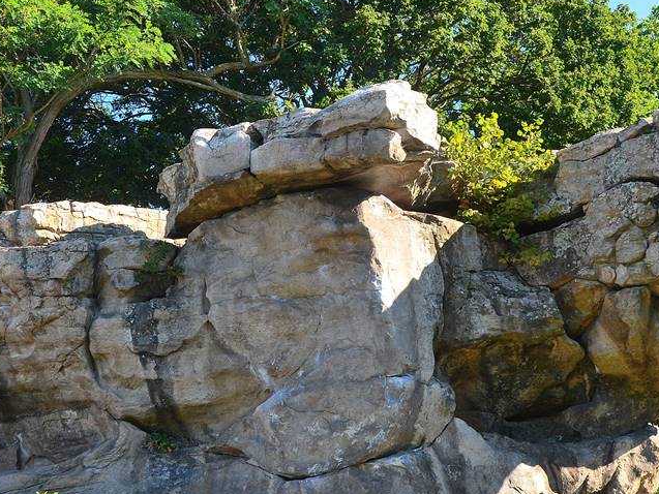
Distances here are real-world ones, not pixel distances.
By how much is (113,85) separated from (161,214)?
795cm

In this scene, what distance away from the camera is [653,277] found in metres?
14.9

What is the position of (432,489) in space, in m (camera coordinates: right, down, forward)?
(1.38, 3.23, 14.13)

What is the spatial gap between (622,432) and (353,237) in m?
5.50

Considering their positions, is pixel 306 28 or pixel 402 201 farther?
pixel 306 28

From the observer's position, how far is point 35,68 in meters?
19.6

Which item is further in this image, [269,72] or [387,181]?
[269,72]

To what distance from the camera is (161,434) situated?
15385 mm

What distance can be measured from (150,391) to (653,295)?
7503mm

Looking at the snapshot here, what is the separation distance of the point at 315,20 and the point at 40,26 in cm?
634

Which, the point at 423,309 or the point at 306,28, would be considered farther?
the point at 306,28

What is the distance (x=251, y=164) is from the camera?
47.4 ft

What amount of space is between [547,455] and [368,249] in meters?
4.18

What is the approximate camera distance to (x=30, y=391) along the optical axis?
15827 millimetres

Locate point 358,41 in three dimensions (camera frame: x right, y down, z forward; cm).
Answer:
(63, -447, 2245)

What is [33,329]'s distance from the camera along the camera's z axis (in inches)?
611

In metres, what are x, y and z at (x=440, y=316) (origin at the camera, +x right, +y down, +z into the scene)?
(1.59, 1.00, 15.13)

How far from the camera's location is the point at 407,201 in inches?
609

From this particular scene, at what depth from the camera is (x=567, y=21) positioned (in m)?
24.7

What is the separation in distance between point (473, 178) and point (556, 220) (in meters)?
1.41

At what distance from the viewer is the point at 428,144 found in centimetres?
1424
